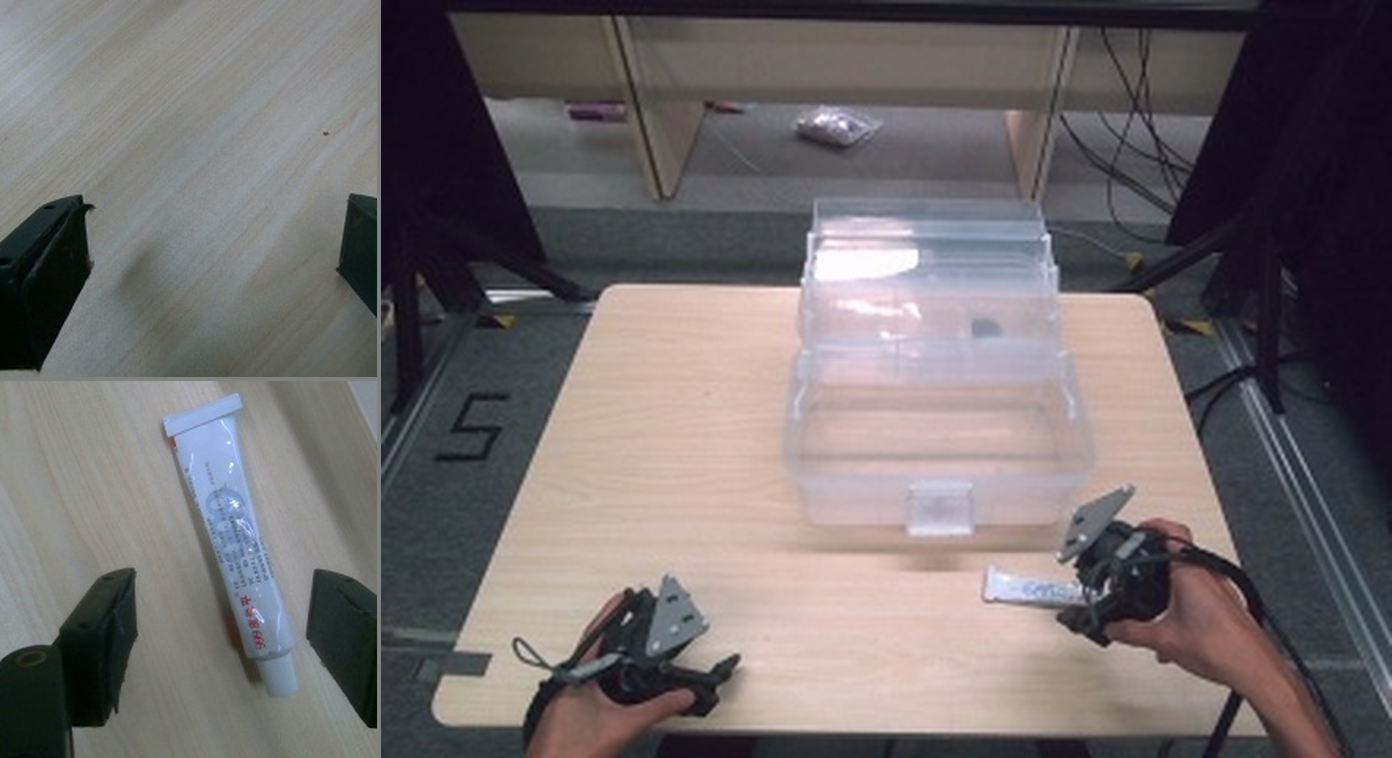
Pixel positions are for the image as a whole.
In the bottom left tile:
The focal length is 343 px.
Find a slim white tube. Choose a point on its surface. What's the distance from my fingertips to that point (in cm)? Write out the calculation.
Where the fingertips would meet: at (218, 589), depth ≈ 11.2 cm
Slim white tube: at (233, 548), depth ≈ 14.0 cm
Forward = object depth − fingertip depth = 14.0 − 11.2 = 2.8 cm
Right of the fingertips ≈ 0.8 cm
Down from the fingertips ≈ -1.5 cm
Total distance = √(forward² + right² + down²) = √(2.8² + 0.8² + (-1.5)²) = 3.3 cm
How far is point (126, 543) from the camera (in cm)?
15.2
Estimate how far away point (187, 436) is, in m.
0.149
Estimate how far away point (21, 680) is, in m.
0.059
